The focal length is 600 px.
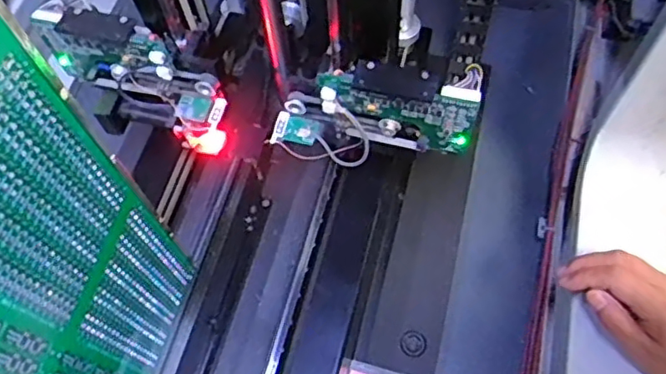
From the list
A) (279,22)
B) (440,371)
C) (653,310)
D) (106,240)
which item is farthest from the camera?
(440,371)

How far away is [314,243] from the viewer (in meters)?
0.558

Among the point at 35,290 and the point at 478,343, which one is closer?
the point at 35,290

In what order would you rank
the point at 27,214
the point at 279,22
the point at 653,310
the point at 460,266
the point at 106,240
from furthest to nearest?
the point at 460,266 > the point at 279,22 > the point at 653,310 > the point at 106,240 > the point at 27,214

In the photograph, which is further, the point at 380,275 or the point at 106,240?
the point at 380,275

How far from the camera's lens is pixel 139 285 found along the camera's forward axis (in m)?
0.363

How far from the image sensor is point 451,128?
0.457 meters

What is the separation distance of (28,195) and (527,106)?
0.606 m

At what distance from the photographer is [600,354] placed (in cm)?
49.1

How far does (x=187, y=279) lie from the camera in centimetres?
43.3

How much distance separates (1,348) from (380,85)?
0.284 meters

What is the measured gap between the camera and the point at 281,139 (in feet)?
1.605

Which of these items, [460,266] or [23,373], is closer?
[23,373]

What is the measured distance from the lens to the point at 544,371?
1.886 ft

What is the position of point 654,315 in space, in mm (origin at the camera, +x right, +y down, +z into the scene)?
(243, 98, 450)

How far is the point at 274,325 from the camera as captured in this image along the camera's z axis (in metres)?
0.515

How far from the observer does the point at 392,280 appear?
2.015 ft

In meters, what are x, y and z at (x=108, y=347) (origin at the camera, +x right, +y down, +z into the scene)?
(-0.128, 0.091, 0.338)

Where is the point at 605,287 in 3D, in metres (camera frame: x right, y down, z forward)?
(0.214, 0.079, 0.468)

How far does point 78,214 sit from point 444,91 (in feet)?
0.866

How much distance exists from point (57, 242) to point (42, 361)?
0.058 meters

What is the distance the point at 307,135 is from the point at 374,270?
0.637ft

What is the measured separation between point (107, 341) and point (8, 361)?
0.084 metres
